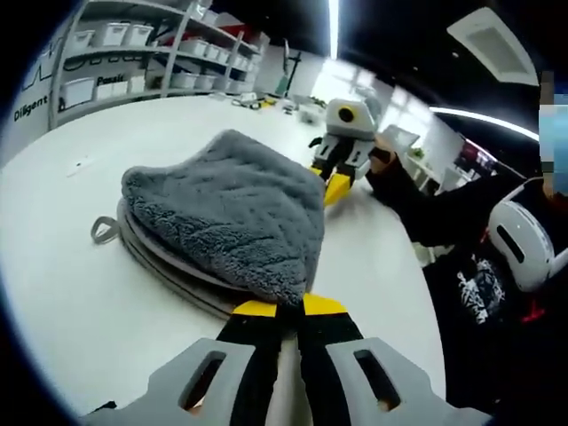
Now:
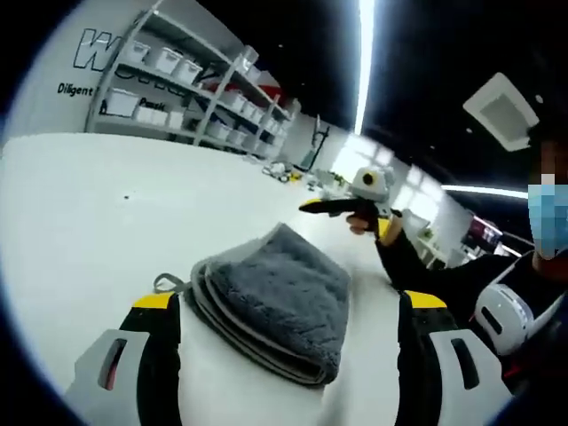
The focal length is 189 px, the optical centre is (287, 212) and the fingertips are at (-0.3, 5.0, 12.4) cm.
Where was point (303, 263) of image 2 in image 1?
[254, 166]
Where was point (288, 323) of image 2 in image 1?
[208, 235]
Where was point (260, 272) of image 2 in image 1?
[189, 181]
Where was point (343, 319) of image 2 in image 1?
[313, 233]
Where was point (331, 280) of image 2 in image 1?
[292, 182]
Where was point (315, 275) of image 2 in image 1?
[269, 178]
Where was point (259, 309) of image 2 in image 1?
[168, 220]
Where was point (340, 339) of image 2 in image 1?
[304, 259]
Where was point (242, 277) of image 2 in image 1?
[162, 189]
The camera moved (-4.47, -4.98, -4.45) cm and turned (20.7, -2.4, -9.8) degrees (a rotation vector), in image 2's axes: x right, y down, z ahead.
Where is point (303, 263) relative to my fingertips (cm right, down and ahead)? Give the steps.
Same point in image 1: (254, 166)
Lens distortion: small
Corrected for the turn = (254, 166) rotated by (-20.7, 2.4, 9.8) degrees = (265, 231)
Parallax in x = 265 - 303 = -38 px
Pixels from centre = 265 - 287 = -22 px
Depth = (focal length * move right - pixels from centre * move ahead) / parallax = (189 * (-4.47) - (-22) * (-4.45)) / (-38) = (-844.83 - 97.9) / (-38) = -942.73 / (-38) = 24.8 cm
Right of the camera ≈ 2.2 cm
Down from the camera ≈ 6.9 cm
From the fingertips = (right, down, depth) - fingertips = (2.2, 6.9, 24.8) - (-0.3, 5.0, 12.4) = (2.5, 1.9, 12.4) cm
If I closed now, would that point be between the fingertips? no
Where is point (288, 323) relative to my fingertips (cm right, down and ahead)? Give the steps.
Same point in image 1: (208, 235)
Lens distortion: large, but it has little effect on this depth
Corrected for the turn = (208, 235) rotated by (-20.7, 2.4, 9.8) degrees = (200, 294)
Parallax in x = 200 - 288 = -88 px
Pixels from centre = 200 - 287 = -87 px
Depth = (focal length * move right - pixels from centre * move ahead) / parallax = (189 * (-4.47) - (-87) * (-4.45)) / (-88) = (-844.83 - 387.15) / (-88) = -1231.98 / (-88) = 14.0 cm
Right of the camera ≈ 0.1 cm
Down from the camera ≈ 9.4 cm
From the fingertips = (right, down, depth) - fingertips = (0.1, 9.4, 14.0) - (-0.3, 5.0, 12.4) = (0.4, 4.4, 1.6) cm
If I closed now, would that point be between the fingertips? no
